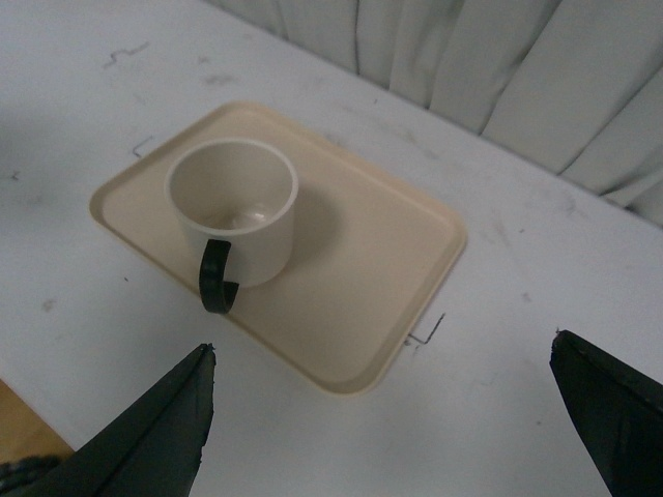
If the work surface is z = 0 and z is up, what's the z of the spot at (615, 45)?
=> 154 millimetres
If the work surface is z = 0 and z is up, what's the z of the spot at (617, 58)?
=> 145 millimetres
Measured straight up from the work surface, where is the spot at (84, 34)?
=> 0 millimetres
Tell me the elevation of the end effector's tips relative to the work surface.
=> 221 millimetres
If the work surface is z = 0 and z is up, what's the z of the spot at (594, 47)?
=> 146 millimetres
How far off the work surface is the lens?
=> 315 millimetres
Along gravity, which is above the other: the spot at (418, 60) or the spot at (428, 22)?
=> The spot at (428, 22)
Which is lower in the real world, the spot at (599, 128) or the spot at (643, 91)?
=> The spot at (599, 128)
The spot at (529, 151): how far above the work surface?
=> 15 millimetres
